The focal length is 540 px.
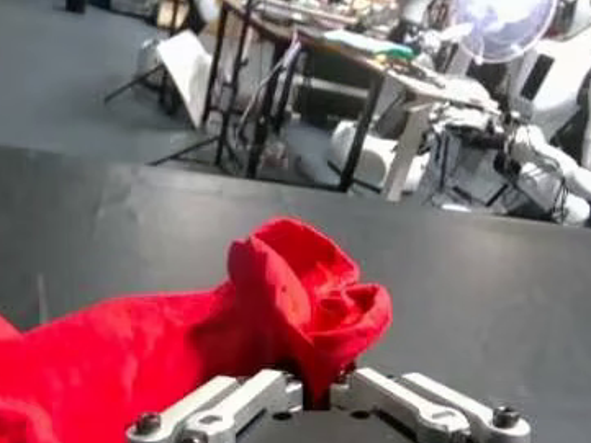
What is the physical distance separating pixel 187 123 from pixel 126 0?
10.148ft

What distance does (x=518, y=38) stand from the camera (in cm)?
160.9

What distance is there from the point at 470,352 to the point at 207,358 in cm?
27.6

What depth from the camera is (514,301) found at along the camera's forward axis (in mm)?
564

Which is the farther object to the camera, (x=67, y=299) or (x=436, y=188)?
(x=436, y=188)

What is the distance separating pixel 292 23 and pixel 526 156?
1263 mm

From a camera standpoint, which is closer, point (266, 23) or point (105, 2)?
point (266, 23)

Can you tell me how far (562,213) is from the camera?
1.80 metres

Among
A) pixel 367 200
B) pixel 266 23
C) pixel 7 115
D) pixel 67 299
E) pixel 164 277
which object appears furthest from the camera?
pixel 7 115

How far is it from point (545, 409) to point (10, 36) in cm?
436.2

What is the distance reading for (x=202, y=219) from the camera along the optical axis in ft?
1.75

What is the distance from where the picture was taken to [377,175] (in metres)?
2.96

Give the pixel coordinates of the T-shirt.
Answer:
[94,381]

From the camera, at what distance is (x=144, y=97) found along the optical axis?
3471mm

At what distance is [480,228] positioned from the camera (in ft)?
2.37

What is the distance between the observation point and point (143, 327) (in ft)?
0.91

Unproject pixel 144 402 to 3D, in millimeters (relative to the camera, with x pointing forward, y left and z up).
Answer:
(265, 75, -91)

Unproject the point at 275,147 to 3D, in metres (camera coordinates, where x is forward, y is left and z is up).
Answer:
(3.110, 0.115, 0.421)
